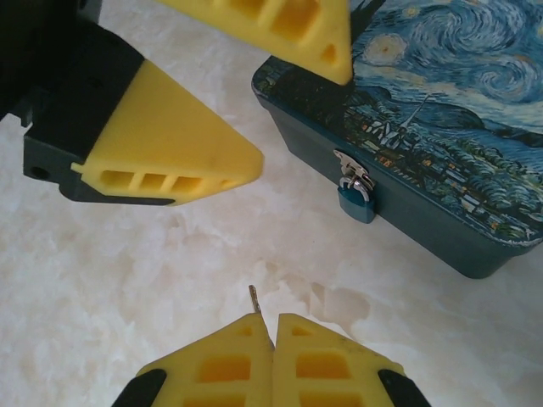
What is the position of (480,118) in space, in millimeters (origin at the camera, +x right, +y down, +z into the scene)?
(96, -41, 151)

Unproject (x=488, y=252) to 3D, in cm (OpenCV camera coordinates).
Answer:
(9.2, 1.9, 14.0)

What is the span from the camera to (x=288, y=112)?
7.53 inches

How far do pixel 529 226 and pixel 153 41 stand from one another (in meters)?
0.42

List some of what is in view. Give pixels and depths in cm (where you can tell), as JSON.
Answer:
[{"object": "metal hasp", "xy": [352, 170]}, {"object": "box", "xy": [441, 127], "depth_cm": 15.6}, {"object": "marbled table", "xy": [127, 280], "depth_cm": 27.0}]

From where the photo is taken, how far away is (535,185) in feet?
0.44

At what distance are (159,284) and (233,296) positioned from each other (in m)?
0.07

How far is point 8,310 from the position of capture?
0.30m

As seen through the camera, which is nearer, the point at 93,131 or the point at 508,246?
the point at 93,131

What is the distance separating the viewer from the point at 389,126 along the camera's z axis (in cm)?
16.5

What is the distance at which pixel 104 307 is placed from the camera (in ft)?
0.88

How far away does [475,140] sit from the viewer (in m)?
0.15

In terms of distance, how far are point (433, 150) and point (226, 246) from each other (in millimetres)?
159

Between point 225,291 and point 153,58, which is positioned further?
point 153,58

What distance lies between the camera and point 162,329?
244mm

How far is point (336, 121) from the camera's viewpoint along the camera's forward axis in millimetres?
176

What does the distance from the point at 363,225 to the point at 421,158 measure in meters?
0.08

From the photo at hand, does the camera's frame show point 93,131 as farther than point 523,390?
No
